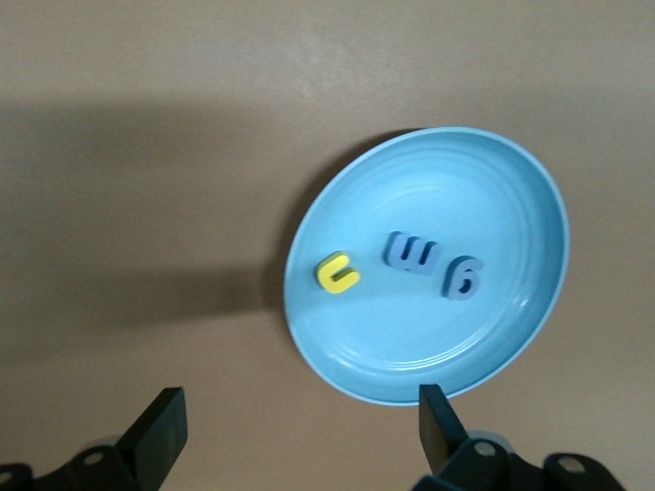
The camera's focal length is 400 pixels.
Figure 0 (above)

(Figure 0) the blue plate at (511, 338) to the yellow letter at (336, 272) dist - 14.6 cm.
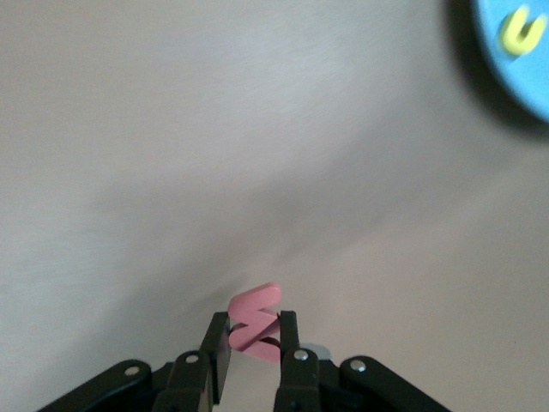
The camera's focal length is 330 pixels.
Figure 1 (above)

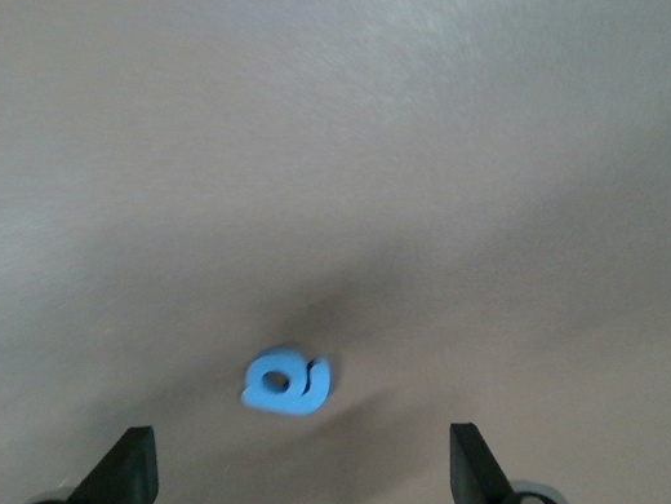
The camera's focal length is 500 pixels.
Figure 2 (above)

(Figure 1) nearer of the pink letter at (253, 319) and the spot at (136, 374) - The spot at (136, 374).
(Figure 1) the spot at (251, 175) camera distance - 21.5 cm.
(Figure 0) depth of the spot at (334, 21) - 21.8 cm.
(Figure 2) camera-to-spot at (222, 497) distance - 21.5 cm.
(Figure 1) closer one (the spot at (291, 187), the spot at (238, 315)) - The spot at (238, 315).
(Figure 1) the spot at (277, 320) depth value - 15.1 cm.
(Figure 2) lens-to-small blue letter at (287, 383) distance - 20.6 cm.
